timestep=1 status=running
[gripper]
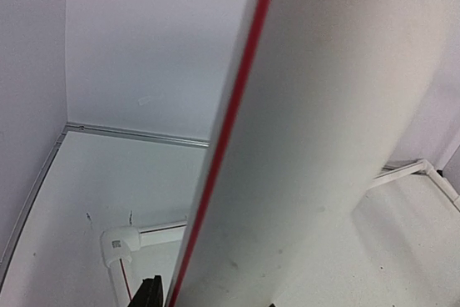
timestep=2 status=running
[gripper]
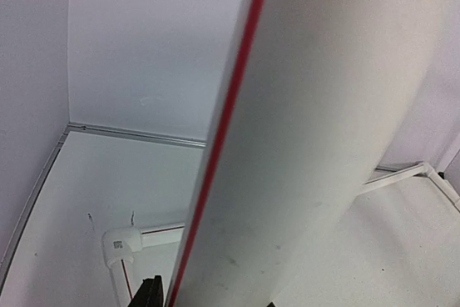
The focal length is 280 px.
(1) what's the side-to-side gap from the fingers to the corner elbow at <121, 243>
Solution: left 10.6 cm
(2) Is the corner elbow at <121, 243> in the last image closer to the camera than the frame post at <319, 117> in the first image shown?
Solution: no
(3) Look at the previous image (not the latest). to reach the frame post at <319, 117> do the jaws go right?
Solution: yes
